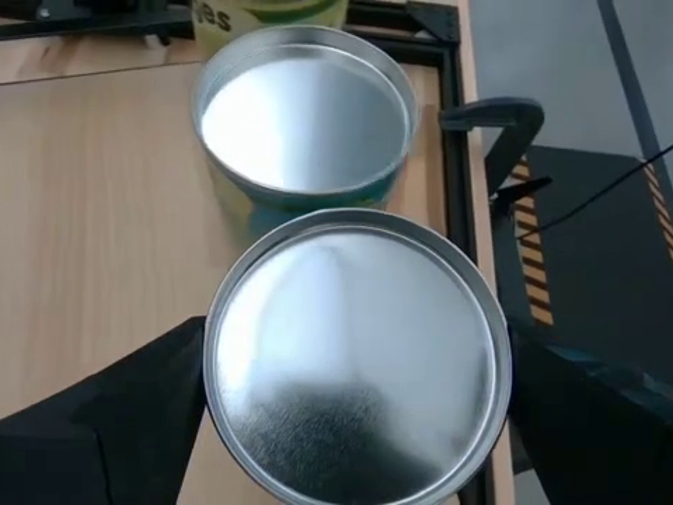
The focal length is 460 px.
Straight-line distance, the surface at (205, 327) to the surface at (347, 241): 3.8 cm.
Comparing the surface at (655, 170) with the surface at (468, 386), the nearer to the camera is the surface at (468, 386).
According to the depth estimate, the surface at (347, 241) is 10.9 cm from the camera.
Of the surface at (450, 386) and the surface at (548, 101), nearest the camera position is the surface at (450, 386).
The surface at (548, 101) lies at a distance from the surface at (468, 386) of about 191.2 cm.
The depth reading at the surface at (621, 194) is 155.2 cm.
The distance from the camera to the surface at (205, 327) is 9.7 cm.
